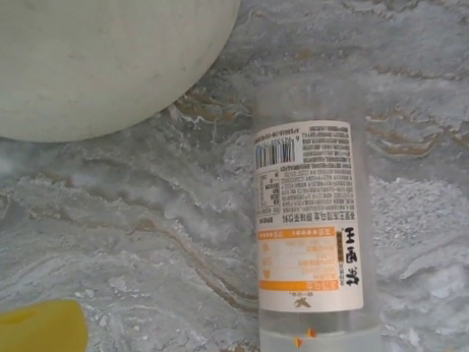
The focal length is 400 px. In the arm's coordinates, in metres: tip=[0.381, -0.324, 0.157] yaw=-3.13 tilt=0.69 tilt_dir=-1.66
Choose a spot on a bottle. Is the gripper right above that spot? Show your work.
Bottle: pixel (318, 312)
Going straight down, the gripper lands at: (267, 297)
Error right in the picture ≈ 0.022 m
Error up in the picture ≈ -0.006 m
Picture right, in the arm's axes = (cos(yaw), sin(yaw)) = (cos(-3.13), sin(-3.13)) = (-1.000, -0.012)
Picture up, in the arm's axes = (-sin(yaw), cos(yaw)) = (0.012, -1.000)
Move = error right * picture right + error up * picture up = 0.022 * (-1.000, -0.012) + (-0.006) * (0.012, -1.000) = (-0.022, 0.006) m
Target = tip + move = (0.381, -0.324) + (-0.022, 0.006) = (0.359, -0.318) m
Length of the move = sqrt((-0.022)^2 + 0.006^2) = 0.023 m
Lined up (within 0.02 m)? 0.023 >= 0.02, so no
